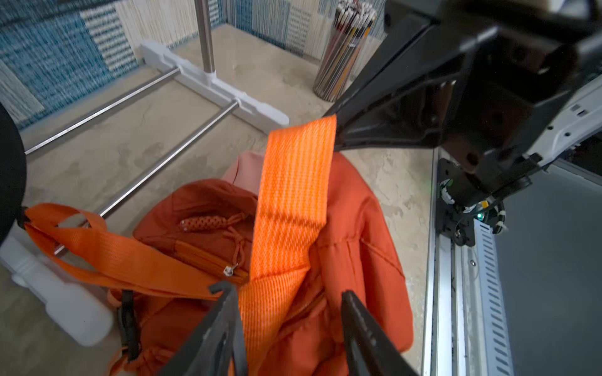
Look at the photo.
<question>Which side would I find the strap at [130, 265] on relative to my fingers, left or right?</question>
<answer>left</answer>
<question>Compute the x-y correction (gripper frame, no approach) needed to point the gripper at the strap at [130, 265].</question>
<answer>left 17.7 centimeters; down 9.3 centimeters</answer>
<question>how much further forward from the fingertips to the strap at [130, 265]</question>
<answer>~10.6 centimeters</answer>
